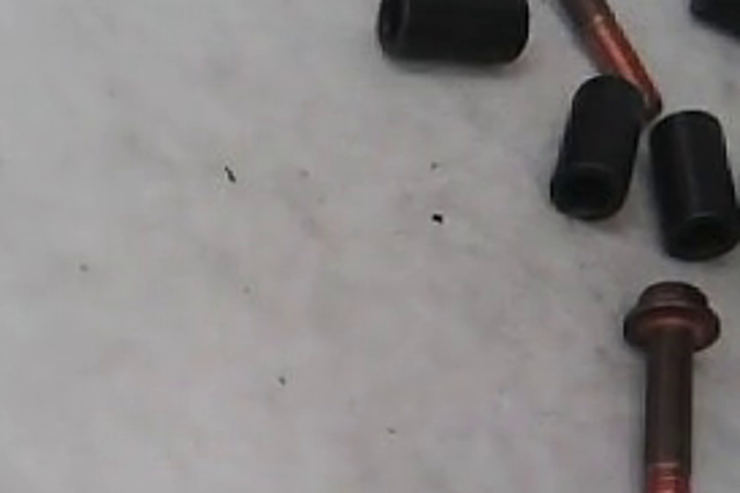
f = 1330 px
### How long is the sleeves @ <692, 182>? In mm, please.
approximately 37 mm

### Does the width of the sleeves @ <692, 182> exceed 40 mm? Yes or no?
no

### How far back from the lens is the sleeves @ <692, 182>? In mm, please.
approximately 315 mm

